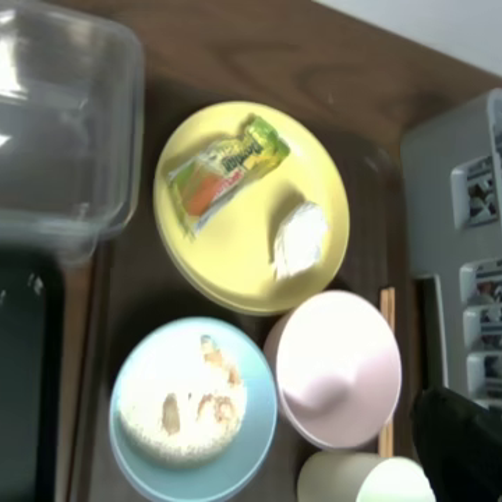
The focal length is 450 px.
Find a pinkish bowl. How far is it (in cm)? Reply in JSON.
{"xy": [331, 346], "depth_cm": 39.5}
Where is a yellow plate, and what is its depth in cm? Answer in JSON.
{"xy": [222, 260], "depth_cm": 38.0}
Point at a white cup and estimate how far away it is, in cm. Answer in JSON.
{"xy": [343, 476], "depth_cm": 32.3}
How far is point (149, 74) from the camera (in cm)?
39.6
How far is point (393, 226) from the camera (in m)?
0.461
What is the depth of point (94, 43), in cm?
28.8
